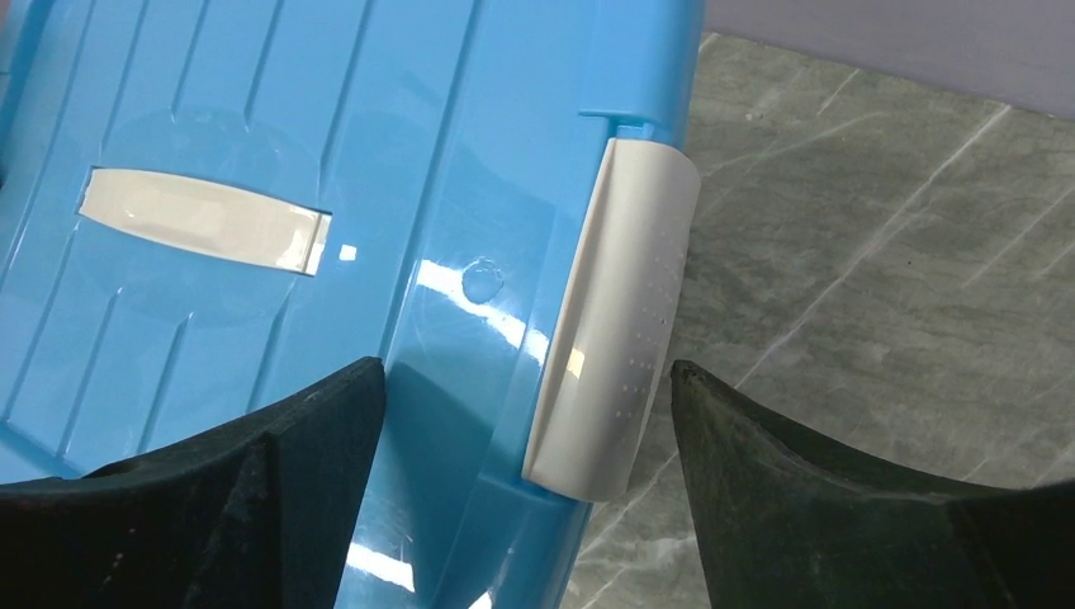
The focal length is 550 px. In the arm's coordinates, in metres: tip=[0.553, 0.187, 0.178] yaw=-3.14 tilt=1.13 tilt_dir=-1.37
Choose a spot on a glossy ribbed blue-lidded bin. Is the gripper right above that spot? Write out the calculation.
Glossy ribbed blue-lidded bin: pixel (420, 117)
Spot straight below the gripper: (526, 371)
Offset right in the image ~ -0.025 m
Offset up in the image ~ 0.071 m
Image right, in the arm's axes = (cos(yaw), sin(yaw)) = (cos(-3.14), sin(-3.14)) = (-1.000, -0.002)
Image up, in the arm's axes = (-sin(yaw), cos(yaw)) = (0.002, -1.000)
Move = offset right * image right + offset up * image up = -0.025 * (-1.000, -0.002) + 0.071 * (0.002, -1.000) = (0.025, -0.071) m
Goal = tip + move = (0.553, 0.187) + (0.025, -0.071) = (0.578, 0.116) m
Distance to move = sqrt(0.025**2 + (-0.071)**2) = 0.075 m
Lined up (within 0.02 m)? 0.075 >= 0.02, so no
